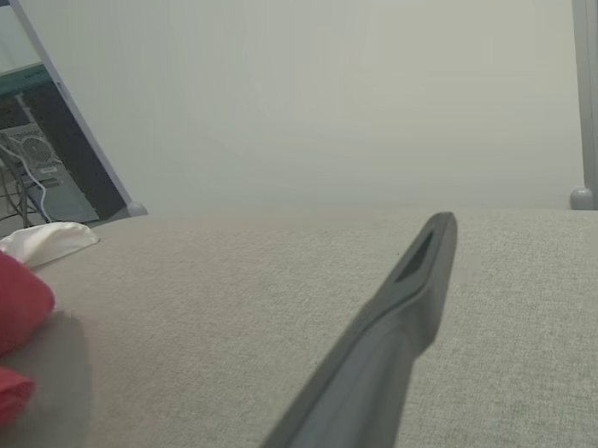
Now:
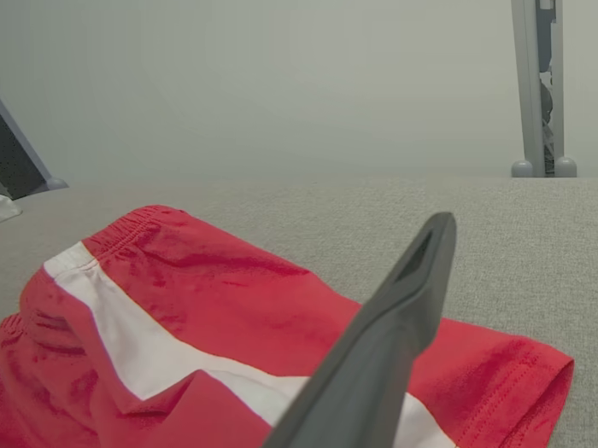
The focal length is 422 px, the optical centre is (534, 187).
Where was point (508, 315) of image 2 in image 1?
[593, 382]
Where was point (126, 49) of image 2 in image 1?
[203, 81]
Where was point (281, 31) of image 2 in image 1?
[346, 62]
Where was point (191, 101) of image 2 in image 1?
[261, 130]
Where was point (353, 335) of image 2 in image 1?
on the gripper
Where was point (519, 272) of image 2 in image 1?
out of view
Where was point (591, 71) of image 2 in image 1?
out of view
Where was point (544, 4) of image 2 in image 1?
out of view
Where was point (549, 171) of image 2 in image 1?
out of view
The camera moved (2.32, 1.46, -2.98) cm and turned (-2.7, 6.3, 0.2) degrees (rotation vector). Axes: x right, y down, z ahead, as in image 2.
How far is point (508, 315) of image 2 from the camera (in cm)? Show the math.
Match in image 1: (593, 382)
Lens distortion: small
Without the rotation = (593, 382) rotated by (2.7, -6.3, -0.2) degrees = (546, 357)
Shift in y = 357 − 315 = 42 px
Pixels from centre = 357 − 187 = 170 px
Depth = (focal length × move down − pixels from centre × move ahead) / shift = (422 × 1.46 − 170 × (-2.98)) / 42 = (616.12 − (-506.6)) / 42 = 1122.72 / 42 = 26.7 cm
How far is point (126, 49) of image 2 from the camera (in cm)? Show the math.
Match in image 1: (203, 81)
Lens distortion: too large to triangulate
Depth by eye ≈ 67.6 cm
